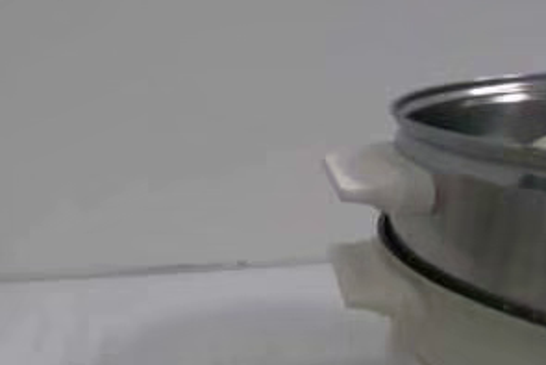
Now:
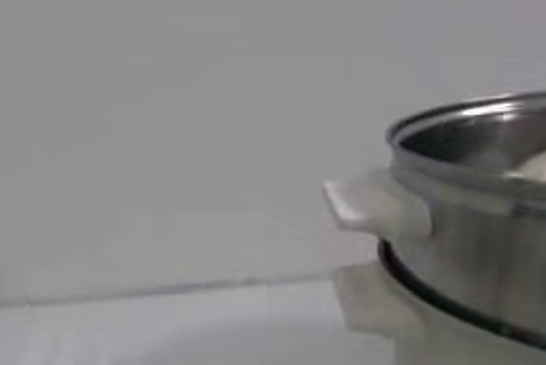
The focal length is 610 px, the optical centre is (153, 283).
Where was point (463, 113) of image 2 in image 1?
[472, 92]
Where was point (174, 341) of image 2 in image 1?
[166, 321]
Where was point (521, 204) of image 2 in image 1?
[528, 174]
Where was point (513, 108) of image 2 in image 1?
[523, 88]
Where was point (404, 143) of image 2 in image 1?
[410, 115]
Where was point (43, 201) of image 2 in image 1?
[37, 175]
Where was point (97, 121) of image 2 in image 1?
[94, 94]
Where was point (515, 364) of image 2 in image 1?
[515, 342]
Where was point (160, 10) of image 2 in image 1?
out of view
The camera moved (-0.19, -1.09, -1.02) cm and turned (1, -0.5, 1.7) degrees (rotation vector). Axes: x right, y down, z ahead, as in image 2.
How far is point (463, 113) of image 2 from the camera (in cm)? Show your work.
Match in image 1: (472, 92)
Lens distortion: small
Corrected for the turn = (472, 92) rotated by (-1, 0.5, -1.7) degrees = (471, 93)
Parallax in y = 93 - 113 = -20 px
Pixels from centre = 93 - 283 = -190 px
Depth = (focal length * move down - pixels from centre * move ahead) / parallax = (610 * (-1.09) - (-190) * (-1.02)) / (-20) = (-664.9 - 193.8) / (-20) = -858.7 / (-20) = 42.9 cm
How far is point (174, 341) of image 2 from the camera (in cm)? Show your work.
Match in image 1: (166, 321)
Lens distortion: small
Corrected for the turn = (166, 321) rotated by (-1, 0.5, -1.7) degrees = (173, 331)
Parallax in y = 331 - 341 = -10 px
Pixels from centre = 331 - 283 = 48 px
Depth = (focal length * move down - pixels from centre * move ahead) / parallax = (610 * (-1.09) - 48 * (-1.02)) / (-10) = (-664.9 - (-48.96)) / (-10) = -615.94 / (-10) = 61.6 cm
